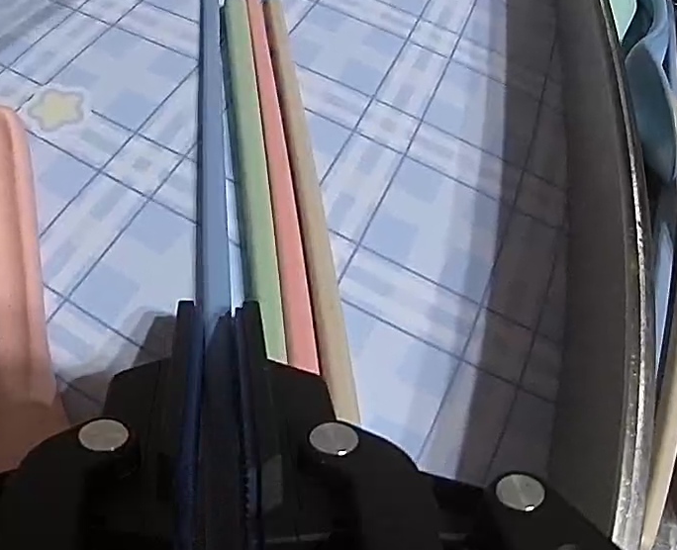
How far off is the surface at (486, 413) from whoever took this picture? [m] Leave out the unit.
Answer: 0.139
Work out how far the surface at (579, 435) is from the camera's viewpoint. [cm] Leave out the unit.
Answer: 12.3
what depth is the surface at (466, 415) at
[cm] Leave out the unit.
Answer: 13.8
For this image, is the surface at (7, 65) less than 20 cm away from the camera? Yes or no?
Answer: Yes.
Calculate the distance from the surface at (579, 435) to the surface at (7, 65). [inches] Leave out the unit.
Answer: 7.4
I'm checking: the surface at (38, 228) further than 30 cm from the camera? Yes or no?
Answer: No.
